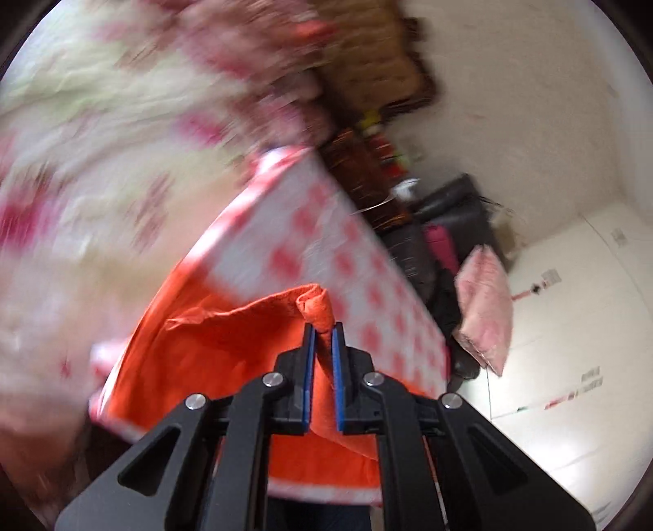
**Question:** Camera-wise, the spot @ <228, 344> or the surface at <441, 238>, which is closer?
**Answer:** The spot @ <228, 344>.

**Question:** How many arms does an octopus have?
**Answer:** An octopus has eight arms.

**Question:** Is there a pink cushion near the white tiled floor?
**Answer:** Yes, there is.

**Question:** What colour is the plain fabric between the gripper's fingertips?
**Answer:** The fabric is orange.

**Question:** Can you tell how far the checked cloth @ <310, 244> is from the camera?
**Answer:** 16.6 in.

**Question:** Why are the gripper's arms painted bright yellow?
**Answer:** They aren't yellow; they're black.

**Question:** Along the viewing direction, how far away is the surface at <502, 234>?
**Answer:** 54.0 in.

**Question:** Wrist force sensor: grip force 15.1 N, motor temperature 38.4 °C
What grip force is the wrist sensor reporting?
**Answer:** 15.1 N

